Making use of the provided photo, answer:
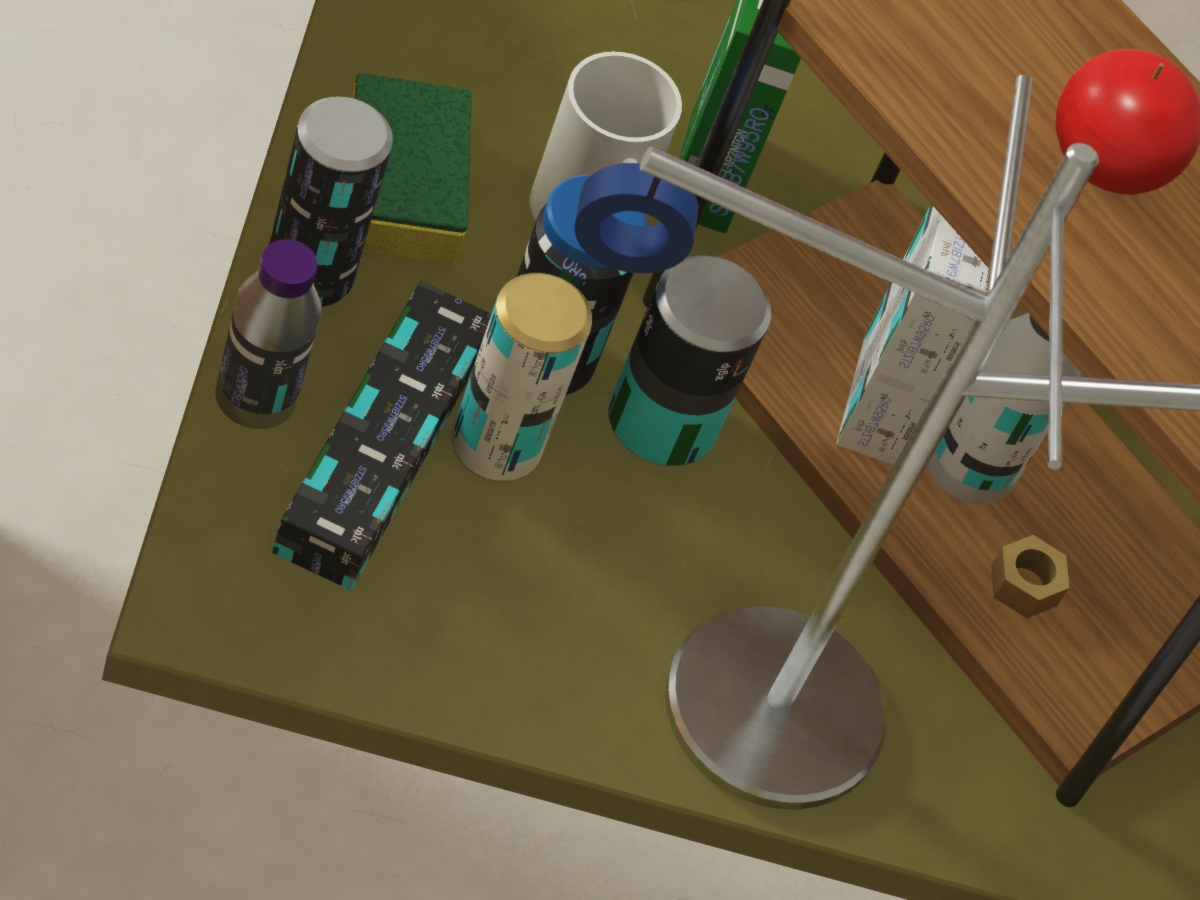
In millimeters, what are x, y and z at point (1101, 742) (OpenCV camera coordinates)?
(271, 158, 1697)

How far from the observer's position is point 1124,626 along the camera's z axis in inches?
71.19

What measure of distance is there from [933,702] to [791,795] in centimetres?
12.0

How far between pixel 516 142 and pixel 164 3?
4.225 ft

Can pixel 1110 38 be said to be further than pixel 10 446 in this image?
No

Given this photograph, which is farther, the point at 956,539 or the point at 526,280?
the point at 956,539

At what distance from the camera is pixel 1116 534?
184.5cm

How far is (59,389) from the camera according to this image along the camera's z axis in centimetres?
284.4

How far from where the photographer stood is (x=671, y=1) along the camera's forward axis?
6.662 ft

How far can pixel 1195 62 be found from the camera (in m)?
3.433

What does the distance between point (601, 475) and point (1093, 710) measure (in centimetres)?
30.9

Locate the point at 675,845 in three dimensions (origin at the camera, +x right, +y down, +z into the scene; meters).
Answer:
(0.066, 0.343, 2.726)

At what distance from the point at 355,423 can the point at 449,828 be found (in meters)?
1.002

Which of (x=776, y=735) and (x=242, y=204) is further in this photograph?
(x=242, y=204)

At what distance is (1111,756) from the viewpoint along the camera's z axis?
1705mm

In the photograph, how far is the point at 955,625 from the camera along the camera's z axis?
178.1 centimetres

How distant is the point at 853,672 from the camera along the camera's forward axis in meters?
1.750
